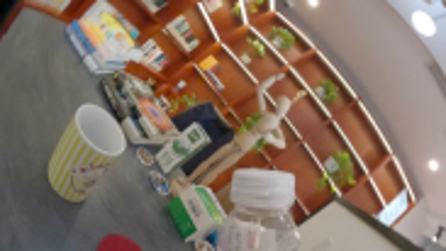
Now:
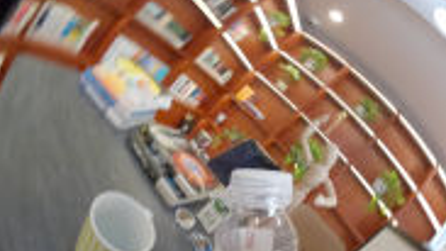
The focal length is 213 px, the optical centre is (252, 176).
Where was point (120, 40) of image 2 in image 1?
[101, 1]
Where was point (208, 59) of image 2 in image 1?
[178, 27]
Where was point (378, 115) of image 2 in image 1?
[338, 98]
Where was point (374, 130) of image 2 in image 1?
[331, 111]
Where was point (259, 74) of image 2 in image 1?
[225, 45]
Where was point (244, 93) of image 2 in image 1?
[208, 63]
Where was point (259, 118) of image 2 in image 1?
[219, 88]
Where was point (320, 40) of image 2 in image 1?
[291, 21]
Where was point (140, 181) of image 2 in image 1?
hidden
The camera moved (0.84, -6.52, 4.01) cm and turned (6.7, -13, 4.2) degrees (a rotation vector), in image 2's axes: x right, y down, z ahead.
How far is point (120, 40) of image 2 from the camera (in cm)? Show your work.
Same point in image 1: (101, 1)
Lens distortion: too large to triangulate
Estimated depth ≈ 111.8 cm
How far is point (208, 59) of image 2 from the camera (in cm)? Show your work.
Same point in image 1: (178, 27)
Lens distortion: too large to triangulate
Estimated depth ≈ 189.3 cm
